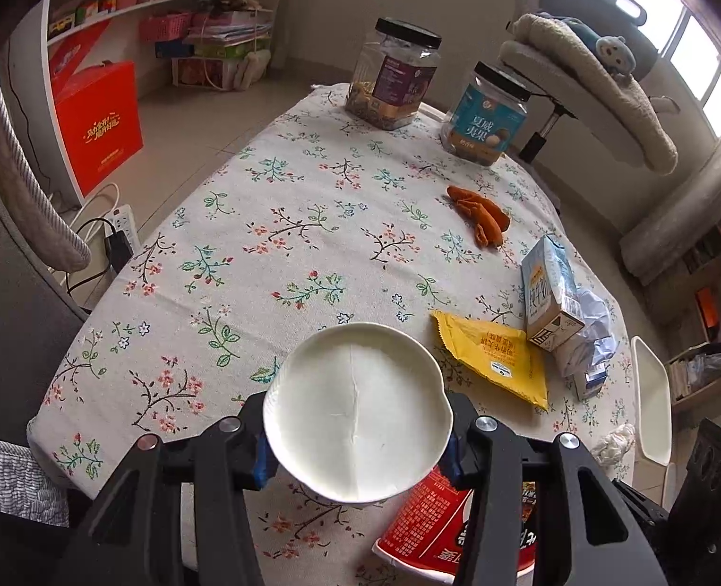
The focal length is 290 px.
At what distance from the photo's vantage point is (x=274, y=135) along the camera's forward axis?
0.989 feet

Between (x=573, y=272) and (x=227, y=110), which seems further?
(x=227, y=110)

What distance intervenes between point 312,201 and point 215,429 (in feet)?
0.747

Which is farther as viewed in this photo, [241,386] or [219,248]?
[219,248]

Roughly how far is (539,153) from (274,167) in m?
1.349

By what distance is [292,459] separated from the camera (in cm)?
6.9

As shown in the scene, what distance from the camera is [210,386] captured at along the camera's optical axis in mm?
155

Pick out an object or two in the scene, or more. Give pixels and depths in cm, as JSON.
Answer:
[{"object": "paper cup", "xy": [357, 419], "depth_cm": 7.6}]

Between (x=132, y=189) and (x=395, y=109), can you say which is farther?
(x=132, y=189)

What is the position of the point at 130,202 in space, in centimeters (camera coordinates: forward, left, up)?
(49.4, 53.2, 21.1)

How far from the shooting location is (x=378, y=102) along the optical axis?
0.349 meters

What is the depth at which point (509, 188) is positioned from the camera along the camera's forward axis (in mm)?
390

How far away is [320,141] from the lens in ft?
1.064

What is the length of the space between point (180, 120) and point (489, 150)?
0.918 m

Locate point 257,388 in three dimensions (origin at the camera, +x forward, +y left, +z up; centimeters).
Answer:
(16.4, 6.3, -5.9)

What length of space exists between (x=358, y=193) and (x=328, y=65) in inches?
46.40

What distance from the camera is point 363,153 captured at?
33.3 centimetres

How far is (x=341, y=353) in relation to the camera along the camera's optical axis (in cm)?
8.4
